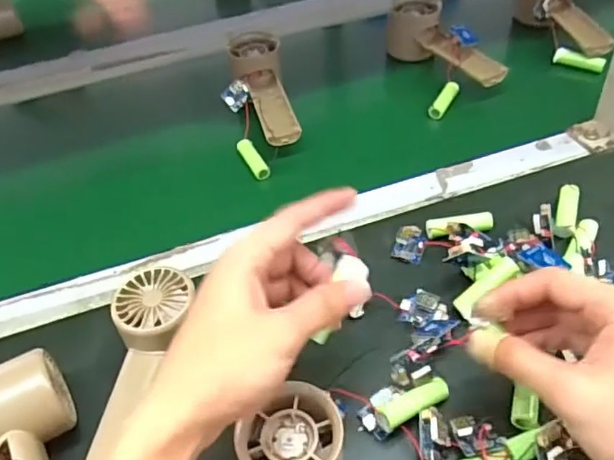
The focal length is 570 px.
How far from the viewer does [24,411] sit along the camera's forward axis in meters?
0.327

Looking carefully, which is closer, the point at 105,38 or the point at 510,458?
the point at 510,458

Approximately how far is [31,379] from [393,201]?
1.009 feet

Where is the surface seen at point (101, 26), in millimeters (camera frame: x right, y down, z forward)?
(-473, -470, 1297)

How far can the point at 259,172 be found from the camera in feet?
1.733

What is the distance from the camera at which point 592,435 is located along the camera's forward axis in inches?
10.21

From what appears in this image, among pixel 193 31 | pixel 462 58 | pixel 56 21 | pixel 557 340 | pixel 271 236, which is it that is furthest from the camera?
pixel 56 21

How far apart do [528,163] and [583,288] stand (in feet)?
0.831

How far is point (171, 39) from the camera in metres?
0.783

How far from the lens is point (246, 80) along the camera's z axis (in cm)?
59.7

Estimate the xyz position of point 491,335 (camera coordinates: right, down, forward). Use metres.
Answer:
(0.099, 0.057, 0.312)

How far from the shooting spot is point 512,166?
51.1cm

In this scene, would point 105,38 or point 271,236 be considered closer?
point 271,236

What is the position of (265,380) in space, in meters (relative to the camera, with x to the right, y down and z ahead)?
(-0.019, 0.067, 0.253)

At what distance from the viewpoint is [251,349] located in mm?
253

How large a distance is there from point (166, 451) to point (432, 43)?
532mm

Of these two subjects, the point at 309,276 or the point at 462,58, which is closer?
the point at 309,276

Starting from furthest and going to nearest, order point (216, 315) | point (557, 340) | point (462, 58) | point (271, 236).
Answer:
point (462, 58), point (557, 340), point (271, 236), point (216, 315)

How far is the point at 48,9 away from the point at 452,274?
3.725 ft

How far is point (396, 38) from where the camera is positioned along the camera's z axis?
0.650 metres

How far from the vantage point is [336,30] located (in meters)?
1.123

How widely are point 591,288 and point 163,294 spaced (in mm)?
247

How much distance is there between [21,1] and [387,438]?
3.906 feet
